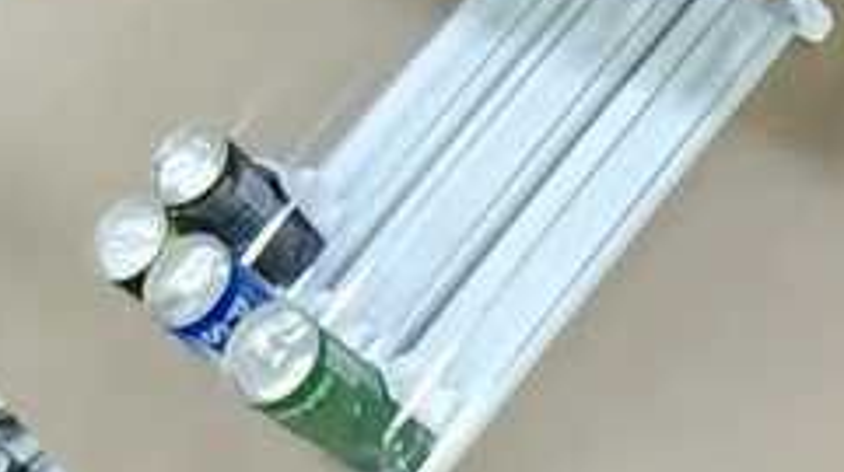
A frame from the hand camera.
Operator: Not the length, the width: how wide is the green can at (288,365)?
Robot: 4.7 cm.
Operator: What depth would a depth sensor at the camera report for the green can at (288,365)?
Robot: 58.2 cm.
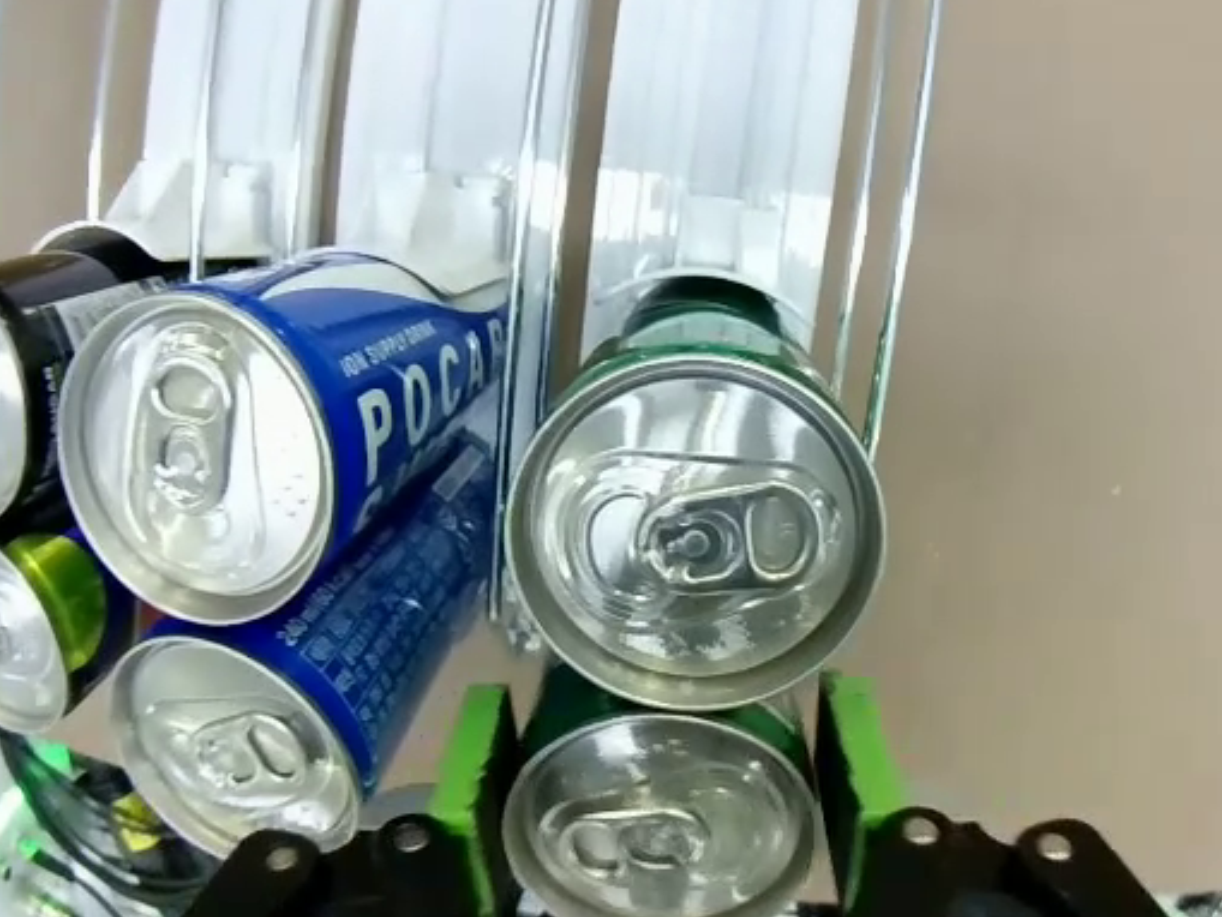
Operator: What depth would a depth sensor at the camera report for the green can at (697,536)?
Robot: 11.5 cm.
